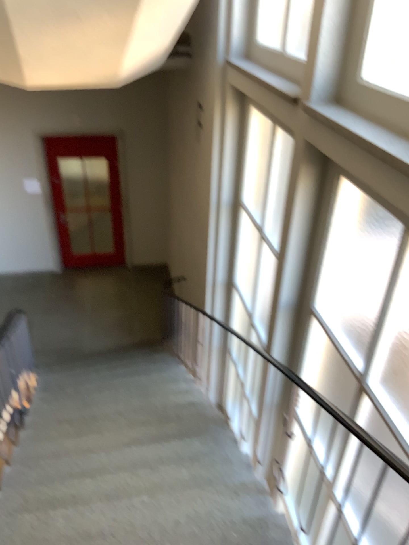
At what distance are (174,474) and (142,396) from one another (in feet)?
4.85

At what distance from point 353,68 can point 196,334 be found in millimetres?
3066

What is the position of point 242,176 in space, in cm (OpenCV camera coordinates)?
(35, -80, 405)

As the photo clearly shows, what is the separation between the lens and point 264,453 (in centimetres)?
342

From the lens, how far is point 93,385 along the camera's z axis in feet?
15.3

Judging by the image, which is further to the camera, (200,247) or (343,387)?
(200,247)

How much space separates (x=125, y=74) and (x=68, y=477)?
3102 mm

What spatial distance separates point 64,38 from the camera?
3.04 metres

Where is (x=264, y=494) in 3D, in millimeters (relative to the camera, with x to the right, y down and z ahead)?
(342, 1286, 2590)

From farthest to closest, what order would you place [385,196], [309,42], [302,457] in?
[302,457] > [309,42] > [385,196]

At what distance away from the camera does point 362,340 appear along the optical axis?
2393 mm

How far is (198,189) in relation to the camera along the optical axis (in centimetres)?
484

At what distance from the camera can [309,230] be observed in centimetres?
262

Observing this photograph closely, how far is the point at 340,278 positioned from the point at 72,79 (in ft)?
9.08

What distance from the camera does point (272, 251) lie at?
11.5 ft

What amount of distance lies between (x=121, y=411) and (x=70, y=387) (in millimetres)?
925

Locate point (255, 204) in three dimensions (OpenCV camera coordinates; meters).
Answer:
(0.43, -0.51, 3.76)

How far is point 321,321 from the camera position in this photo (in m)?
2.69

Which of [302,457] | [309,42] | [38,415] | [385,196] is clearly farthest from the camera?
[38,415]

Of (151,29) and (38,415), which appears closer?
(151,29)

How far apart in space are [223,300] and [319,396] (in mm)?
2320

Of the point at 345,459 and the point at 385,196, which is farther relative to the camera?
the point at 345,459

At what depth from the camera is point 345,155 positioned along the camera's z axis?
1954 mm
